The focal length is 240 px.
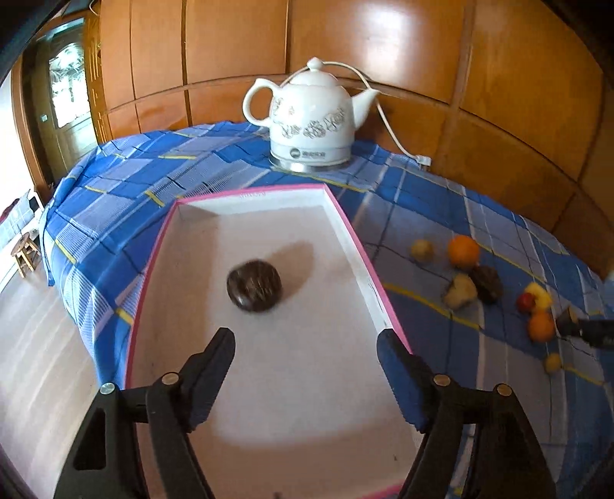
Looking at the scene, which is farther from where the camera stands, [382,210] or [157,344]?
[382,210]

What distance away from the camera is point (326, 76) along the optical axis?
287 mm

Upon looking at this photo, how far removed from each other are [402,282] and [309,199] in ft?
0.483

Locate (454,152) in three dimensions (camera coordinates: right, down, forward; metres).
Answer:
(0.329, -0.254, 0.397)

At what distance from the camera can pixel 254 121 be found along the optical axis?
36.0cm

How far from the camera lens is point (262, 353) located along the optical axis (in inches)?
6.37

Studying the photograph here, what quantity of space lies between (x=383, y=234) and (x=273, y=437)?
23.2 cm

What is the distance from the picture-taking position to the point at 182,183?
0.324 m

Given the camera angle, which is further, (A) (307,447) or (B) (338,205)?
(B) (338,205)

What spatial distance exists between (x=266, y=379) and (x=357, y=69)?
22.17 inches

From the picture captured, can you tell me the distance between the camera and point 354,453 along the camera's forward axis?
114 mm

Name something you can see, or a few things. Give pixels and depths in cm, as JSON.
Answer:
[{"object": "tray", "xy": [352, 245], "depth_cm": 21.0}, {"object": "dark round fruit", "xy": [253, 283], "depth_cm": 17.4}]

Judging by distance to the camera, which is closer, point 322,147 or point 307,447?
point 307,447

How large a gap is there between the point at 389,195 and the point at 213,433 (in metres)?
0.352

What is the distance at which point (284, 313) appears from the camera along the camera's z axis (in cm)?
18.6

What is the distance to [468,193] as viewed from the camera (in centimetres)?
38.5

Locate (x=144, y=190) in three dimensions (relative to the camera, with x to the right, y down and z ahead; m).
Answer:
(-0.289, -0.139, 0.337)

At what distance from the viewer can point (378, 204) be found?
304 mm
